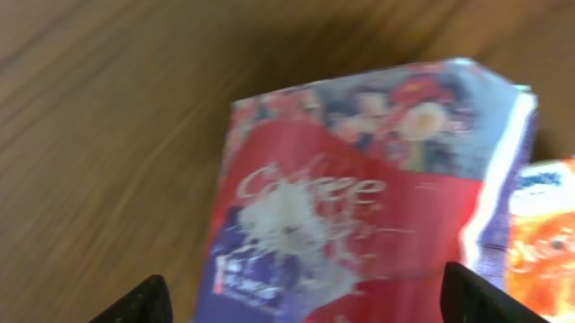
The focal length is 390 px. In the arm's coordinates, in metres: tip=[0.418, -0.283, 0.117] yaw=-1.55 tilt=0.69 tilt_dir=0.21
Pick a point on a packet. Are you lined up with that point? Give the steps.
Packet: pixel (375, 156)
Spot straight below the gripper: (313, 293)
Error right in the image: about 0.023 m
Error up in the image: about 0.045 m
Image right, in the arm's axes = (cos(yaw), sin(yaw)) = (cos(-1.55), sin(-1.55)) = (0.021, -1.000)
Image up, in the arm's axes = (-sin(yaw), cos(yaw)) = (1.000, 0.021)
Move = error right * image right + error up * image up = 0.023 * (0.021, -1.000) + 0.045 * (1.000, 0.021) = (0.045, -0.022) m
Goal = tip + move = (0.418, -0.283) + (0.045, -0.022) = (0.463, -0.305) m
Length of the move = sqrt(0.045^2 + (-0.022)^2) = 0.050 m
Lined up (within 0.02 m)? 0.050 >= 0.02, so no
